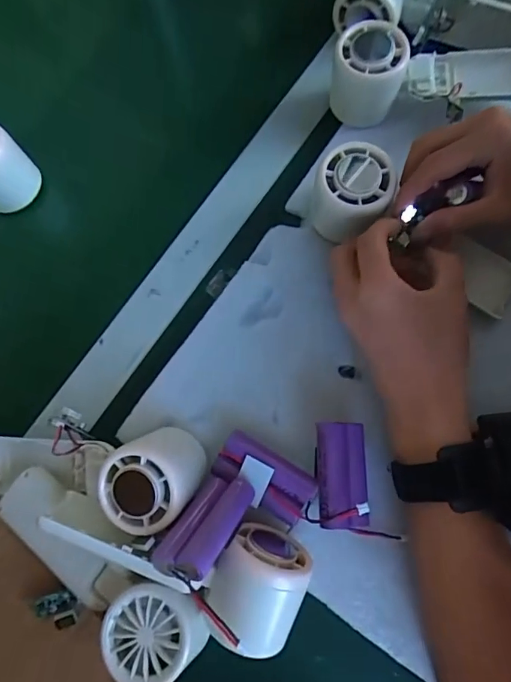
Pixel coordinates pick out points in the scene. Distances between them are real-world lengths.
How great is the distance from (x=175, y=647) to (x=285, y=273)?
0.258 metres

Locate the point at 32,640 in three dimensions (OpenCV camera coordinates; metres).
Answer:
(-0.155, 0.208, 0.321)

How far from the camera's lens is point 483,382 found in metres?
0.325

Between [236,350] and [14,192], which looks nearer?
[236,350]

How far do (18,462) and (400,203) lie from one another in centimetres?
33.1

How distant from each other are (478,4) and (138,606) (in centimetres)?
51.9

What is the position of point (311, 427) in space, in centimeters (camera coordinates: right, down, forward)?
(4.1, 6.2, 33.4)

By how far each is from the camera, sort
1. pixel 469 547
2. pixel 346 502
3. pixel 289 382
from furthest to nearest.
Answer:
1. pixel 289 382
2. pixel 346 502
3. pixel 469 547

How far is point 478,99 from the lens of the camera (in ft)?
1.186

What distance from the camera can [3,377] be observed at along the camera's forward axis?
557mm

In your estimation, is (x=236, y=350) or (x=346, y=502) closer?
(x=346, y=502)

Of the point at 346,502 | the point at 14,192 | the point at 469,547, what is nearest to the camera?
the point at 469,547

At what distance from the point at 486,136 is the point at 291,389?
208 millimetres

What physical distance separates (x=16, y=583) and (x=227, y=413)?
0.634 feet

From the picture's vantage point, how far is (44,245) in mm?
470

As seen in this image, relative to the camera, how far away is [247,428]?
13.21 inches

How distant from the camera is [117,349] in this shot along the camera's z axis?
1.232 feet

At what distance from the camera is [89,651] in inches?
12.51

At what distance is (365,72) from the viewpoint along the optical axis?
34.2 centimetres

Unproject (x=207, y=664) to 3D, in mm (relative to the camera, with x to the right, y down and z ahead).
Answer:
(-31, 210, 300)

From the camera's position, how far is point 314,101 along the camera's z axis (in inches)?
16.43

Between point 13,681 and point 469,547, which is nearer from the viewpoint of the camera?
point 469,547
